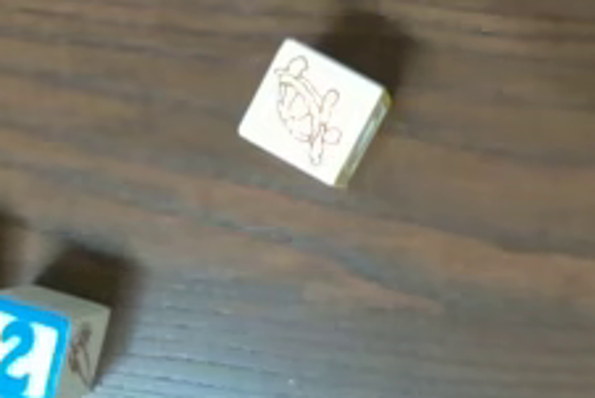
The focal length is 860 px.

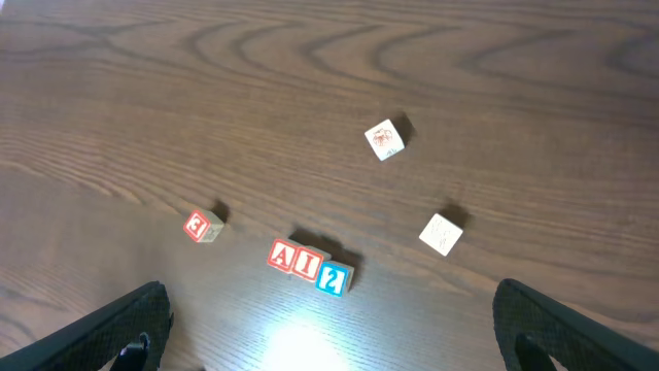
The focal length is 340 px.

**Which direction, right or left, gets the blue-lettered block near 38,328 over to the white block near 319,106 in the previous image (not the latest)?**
Right

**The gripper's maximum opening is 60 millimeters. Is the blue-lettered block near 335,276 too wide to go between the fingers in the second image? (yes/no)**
No

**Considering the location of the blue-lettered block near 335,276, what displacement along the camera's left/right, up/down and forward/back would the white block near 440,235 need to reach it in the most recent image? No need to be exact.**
100 millimeters to the left, 46 millimeters down, 25 millimeters forward

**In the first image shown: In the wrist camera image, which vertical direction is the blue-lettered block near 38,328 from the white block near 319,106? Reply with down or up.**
Down

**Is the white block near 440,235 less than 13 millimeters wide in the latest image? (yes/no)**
No

